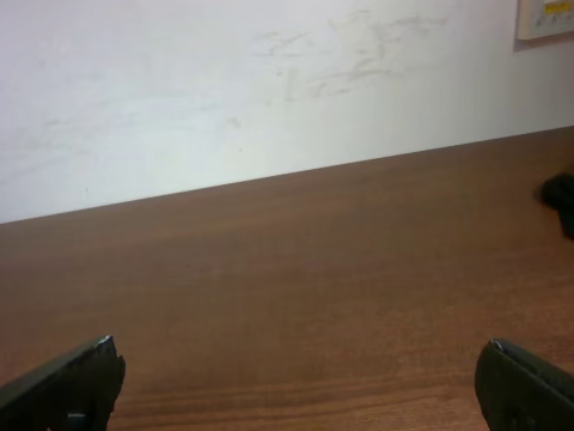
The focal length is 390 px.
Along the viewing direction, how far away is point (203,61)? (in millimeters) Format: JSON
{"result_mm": 546}

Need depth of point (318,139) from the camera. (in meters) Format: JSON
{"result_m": 0.601}

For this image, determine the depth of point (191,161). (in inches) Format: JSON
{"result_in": 24.3}

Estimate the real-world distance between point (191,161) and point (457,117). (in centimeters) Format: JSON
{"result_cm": 41.6}

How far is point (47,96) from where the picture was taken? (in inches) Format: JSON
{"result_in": 22.4}

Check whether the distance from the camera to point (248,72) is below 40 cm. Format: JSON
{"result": false}

